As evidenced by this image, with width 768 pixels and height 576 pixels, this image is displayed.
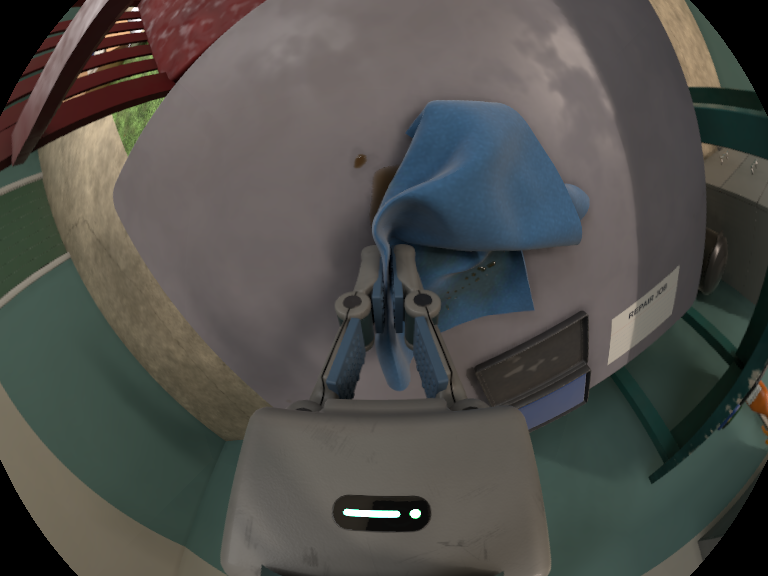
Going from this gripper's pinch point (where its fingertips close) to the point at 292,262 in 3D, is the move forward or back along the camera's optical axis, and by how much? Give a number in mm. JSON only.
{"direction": "forward", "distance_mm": 20}

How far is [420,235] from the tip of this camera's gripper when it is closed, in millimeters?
28

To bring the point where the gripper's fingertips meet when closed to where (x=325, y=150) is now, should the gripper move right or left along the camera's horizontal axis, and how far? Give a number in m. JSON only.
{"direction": "left", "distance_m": 0.035}

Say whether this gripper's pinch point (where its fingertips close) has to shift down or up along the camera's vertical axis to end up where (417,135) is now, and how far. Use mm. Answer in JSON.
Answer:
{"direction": "up", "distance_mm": 68}

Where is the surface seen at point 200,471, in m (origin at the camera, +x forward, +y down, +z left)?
(1.155, 1.342, 1.342)

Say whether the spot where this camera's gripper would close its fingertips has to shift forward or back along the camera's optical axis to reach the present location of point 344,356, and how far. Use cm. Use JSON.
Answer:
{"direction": "back", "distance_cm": 5.3}

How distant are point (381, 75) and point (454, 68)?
0.134ft

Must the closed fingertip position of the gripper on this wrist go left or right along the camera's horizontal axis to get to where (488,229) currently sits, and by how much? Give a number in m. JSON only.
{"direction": "right", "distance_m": 0.047}

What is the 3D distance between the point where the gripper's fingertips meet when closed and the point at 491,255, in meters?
0.07

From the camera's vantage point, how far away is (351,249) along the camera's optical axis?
0.15 metres

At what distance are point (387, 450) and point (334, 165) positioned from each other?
13.4 cm

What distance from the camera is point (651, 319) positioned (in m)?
0.17

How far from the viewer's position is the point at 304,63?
0.10 m

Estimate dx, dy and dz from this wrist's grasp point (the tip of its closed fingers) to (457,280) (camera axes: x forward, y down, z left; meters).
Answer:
(0.020, 0.001, -0.044)

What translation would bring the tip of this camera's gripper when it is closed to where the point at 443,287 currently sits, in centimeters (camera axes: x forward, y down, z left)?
(2.1, 0.5, -3.5)

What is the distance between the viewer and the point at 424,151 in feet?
0.35

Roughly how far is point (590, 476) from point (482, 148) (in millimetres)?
893

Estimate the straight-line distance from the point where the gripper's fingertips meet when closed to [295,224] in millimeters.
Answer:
66

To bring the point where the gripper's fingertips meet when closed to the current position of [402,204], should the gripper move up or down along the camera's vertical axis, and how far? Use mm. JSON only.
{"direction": "up", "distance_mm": 31}

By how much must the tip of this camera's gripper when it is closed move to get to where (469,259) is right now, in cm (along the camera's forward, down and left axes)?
(0.8, -1.1, -4.8)
